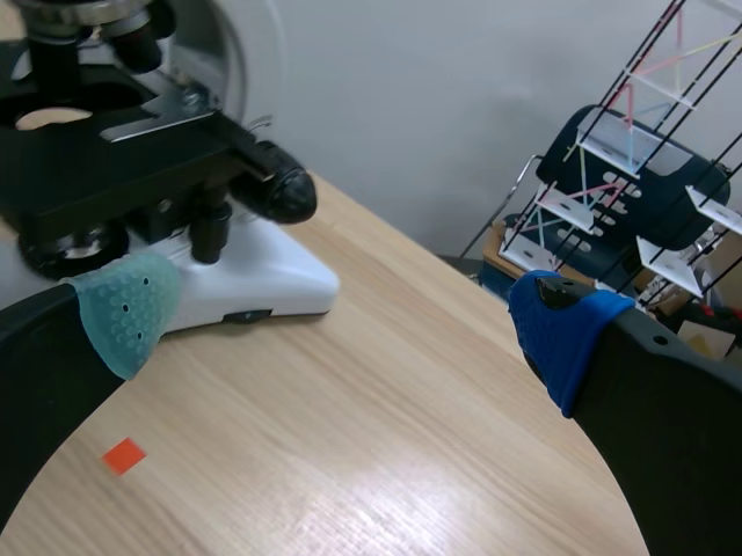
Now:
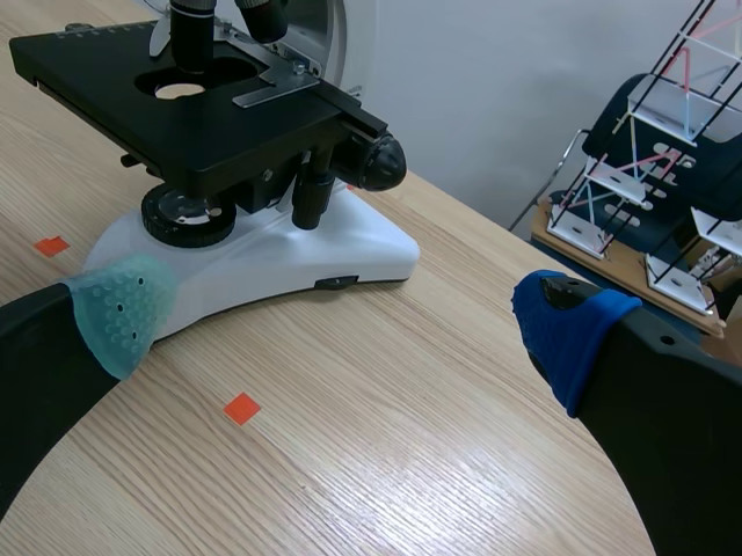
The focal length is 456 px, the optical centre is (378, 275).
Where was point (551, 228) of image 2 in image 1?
[502, 252]
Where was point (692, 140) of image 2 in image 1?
[636, 173]
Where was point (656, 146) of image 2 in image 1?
[606, 175]
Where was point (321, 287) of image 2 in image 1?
[231, 321]
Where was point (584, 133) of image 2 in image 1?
[538, 159]
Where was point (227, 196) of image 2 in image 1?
[121, 225]
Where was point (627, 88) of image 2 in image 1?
[577, 118]
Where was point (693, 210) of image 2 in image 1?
[638, 239]
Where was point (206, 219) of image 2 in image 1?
[94, 251]
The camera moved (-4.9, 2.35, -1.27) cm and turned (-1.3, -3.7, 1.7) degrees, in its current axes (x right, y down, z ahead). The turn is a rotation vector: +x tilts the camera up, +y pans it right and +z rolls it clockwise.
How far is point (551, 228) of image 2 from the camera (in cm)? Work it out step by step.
Match in image 1: (502, 252)
Lens distortion: small
With the camera's turn undone = (502, 252) rotated by (1.3, 3.7, -1.7) degrees = (534, 237)
Parallax in x = 534 - 551 = -17 px
Pixels from centre = 534 - 378 = 156 px
Depth = (focal length * move right - pixels from centre * move ahead) / parallax = (456 * (-4.9) - 156 * (-1.27)) / (-17) = (-2234.4 - (-198.12)) / (-17) = -2036.28 / (-17) = 119.8 cm
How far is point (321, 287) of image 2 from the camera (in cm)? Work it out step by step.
Match in image 1: (231, 321)
Lens distortion: small
With the camera's turn undone = (231, 321) rotated by (1.3, 3.7, -1.7) degrees = (264, 314)
Parallax in x = 264 - 321 = -57 px
Pixels from centre = 264 - 378 = -114 px
Depth = (focal length * move right - pixels from centre * move ahead) / parallax = (456 * (-4.9) - (-114) * (-1.27)) / (-57) = (-2234.4 - 144.78) / (-57) = -2379.18 / (-57) = 41.7 cm
